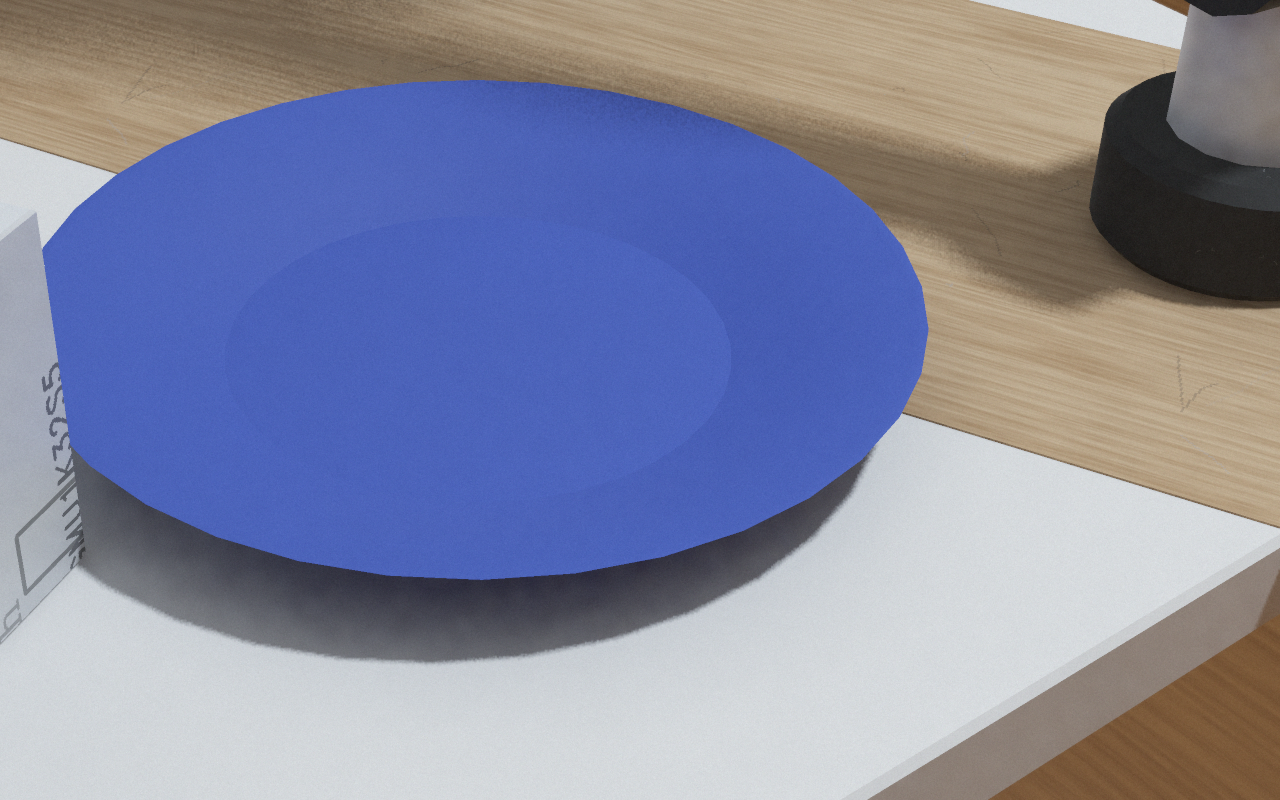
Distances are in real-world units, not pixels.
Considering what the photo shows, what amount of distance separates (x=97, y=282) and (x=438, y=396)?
0.094 m

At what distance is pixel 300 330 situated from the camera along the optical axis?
0.555 metres

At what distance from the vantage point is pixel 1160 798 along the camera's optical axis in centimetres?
137.2

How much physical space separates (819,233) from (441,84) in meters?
0.128

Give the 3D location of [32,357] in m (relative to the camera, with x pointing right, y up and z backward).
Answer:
(-0.126, 0.009, -0.445)

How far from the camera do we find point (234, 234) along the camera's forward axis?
582 millimetres

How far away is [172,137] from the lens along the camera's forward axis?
2.111 feet

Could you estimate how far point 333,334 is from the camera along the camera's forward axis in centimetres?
55.5

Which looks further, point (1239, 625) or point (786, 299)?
point (786, 299)

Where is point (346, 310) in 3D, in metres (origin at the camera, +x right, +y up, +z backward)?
(-0.077, 0.024, -0.564)

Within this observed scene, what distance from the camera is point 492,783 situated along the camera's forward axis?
434 millimetres

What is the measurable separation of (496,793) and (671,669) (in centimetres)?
5.2

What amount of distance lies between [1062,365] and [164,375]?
23.1cm

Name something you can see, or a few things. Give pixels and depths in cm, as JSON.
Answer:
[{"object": "plate", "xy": [478, 329], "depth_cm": 55.9}]

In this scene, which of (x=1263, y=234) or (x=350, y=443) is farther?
(x=1263, y=234)

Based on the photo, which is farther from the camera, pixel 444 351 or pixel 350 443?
pixel 444 351

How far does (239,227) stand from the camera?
0.584m

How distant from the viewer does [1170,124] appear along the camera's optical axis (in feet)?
1.967
